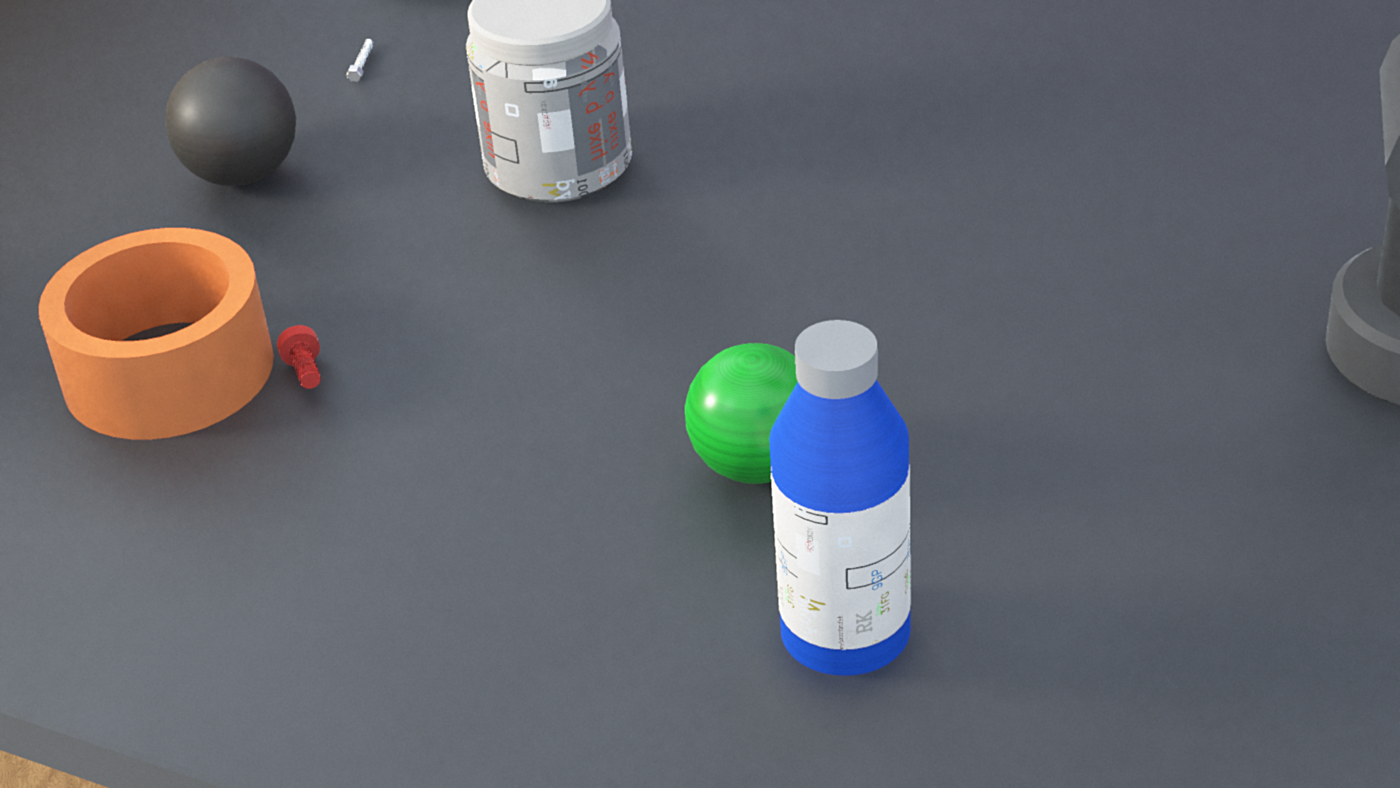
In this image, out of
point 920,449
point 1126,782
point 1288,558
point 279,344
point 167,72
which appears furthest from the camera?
point 167,72

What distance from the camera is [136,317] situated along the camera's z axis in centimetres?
111.6

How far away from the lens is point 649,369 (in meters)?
1.074

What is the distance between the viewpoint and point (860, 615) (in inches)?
35.28

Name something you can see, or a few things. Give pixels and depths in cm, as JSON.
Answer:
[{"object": "ball", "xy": [739, 409], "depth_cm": 96.8}, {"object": "jar", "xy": [549, 96], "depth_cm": 113.7}]

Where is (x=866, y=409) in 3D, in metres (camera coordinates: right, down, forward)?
(0.061, 0.006, 0.848)

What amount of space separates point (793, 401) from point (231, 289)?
327mm

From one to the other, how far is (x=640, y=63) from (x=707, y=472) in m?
0.347

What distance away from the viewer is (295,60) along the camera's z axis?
131.0 centimetres

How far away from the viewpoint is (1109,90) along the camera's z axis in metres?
1.232

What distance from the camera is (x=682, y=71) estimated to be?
1274 millimetres

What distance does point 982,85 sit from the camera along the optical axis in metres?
1.244

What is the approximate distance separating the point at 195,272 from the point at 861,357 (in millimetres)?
403

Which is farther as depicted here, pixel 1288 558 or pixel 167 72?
pixel 167 72

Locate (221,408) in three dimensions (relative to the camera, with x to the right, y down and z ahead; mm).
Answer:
(-220, 7, 1062)

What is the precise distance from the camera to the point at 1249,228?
112.9 centimetres

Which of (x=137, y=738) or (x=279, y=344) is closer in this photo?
(x=137, y=738)

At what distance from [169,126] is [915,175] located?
38.3 cm
